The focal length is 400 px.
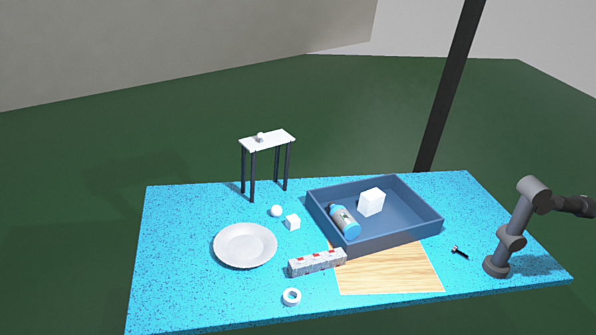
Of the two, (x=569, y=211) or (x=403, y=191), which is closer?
(x=569, y=211)

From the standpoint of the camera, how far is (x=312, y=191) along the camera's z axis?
1471 mm

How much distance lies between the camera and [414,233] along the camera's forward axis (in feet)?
4.486

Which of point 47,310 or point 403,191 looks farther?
point 47,310

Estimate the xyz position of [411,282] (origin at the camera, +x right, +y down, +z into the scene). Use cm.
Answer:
(35.3, 35.9, 123.9)

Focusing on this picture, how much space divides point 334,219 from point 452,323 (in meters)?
1.133

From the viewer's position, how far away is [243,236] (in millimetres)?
1332

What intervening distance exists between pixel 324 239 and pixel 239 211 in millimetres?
323

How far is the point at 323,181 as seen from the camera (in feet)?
5.434

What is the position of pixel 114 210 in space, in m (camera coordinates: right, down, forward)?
(-1.168, 0.272, 2.527)

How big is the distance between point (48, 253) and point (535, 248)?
2.355 m

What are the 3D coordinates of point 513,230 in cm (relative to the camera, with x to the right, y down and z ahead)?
(64.9, 19.2, 120.1)

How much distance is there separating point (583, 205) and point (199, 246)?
1.193 m

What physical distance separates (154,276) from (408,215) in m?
0.922

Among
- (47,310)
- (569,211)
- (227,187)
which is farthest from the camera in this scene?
(47,310)

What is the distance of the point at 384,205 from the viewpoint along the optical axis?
1550 millimetres

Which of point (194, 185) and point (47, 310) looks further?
point (47, 310)

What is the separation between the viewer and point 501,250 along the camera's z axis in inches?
49.20

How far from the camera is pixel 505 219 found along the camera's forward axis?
155.8 centimetres

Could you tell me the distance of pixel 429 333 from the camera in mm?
1993

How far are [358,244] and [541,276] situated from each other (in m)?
0.628

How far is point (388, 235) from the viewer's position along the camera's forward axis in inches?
51.49

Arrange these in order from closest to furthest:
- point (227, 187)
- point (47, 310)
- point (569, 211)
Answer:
1. point (569, 211)
2. point (227, 187)
3. point (47, 310)
